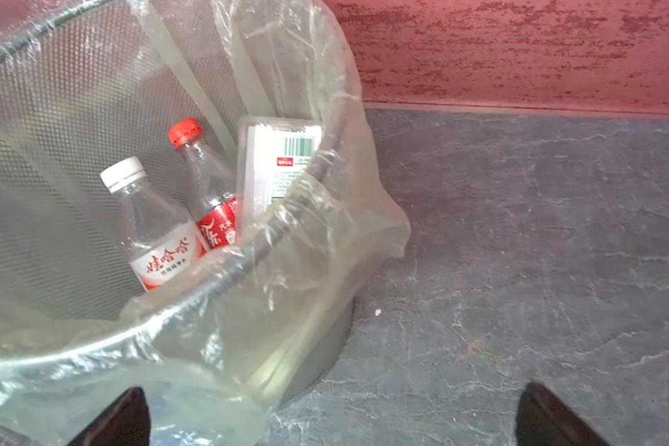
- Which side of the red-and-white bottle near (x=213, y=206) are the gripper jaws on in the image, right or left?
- Right
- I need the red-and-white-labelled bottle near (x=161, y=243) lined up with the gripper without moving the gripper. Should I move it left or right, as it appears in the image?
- Right
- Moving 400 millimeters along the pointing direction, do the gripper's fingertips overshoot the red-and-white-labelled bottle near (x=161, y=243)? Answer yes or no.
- Yes
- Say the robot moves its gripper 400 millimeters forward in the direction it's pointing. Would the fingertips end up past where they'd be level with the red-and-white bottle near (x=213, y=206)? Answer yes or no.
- Yes
